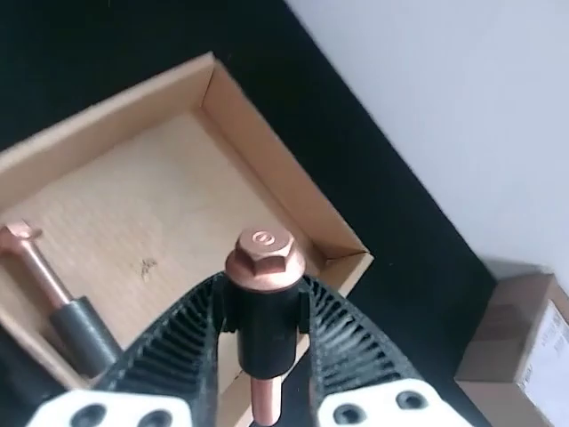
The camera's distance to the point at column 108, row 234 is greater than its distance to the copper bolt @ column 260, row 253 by 11 cm.
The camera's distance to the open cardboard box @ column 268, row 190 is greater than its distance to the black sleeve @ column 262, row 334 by 16 cm.
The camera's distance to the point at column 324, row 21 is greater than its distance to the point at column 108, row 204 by 13 cm.
